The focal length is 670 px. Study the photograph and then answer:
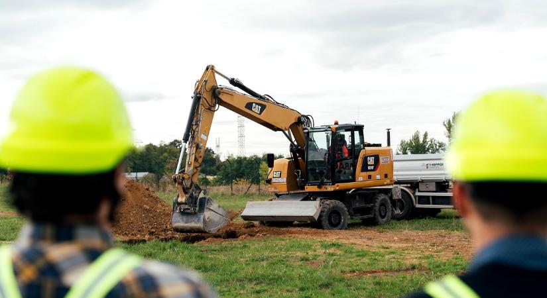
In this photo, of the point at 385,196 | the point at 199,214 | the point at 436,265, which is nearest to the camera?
the point at 436,265

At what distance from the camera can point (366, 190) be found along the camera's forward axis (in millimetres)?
19906

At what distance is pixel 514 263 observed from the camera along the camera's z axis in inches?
60.0

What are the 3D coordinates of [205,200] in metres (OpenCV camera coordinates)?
(-1.58, 1.19, 15.55)

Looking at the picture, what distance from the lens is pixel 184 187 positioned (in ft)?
51.6

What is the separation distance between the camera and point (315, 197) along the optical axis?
18531 millimetres

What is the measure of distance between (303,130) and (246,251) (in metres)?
6.29

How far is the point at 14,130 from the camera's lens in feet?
5.21

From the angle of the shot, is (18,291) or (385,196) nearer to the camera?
(18,291)

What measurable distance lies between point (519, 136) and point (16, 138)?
1.17 metres

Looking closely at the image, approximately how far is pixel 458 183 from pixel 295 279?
330 inches

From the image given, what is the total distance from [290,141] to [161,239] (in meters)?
5.50

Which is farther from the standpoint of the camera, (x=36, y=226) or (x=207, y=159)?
(x=207, y=159)

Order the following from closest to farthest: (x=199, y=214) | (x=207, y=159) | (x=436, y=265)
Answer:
1. (x=436, y=265)
2. (x=199, y=214)
3. (x=207, y=159)

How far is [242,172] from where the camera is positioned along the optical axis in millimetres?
44812

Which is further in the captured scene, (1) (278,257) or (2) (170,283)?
(1) (278,257)

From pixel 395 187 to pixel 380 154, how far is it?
7.35 feet

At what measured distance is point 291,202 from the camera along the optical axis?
17859mm

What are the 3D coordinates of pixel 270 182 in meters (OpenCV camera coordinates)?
(-0.09, 0.96, 19.19)

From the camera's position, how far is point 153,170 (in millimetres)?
43375

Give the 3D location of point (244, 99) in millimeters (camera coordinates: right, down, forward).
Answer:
(-778, -1335, 17859)

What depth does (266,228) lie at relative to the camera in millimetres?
17438

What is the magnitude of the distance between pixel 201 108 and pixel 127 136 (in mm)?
15262
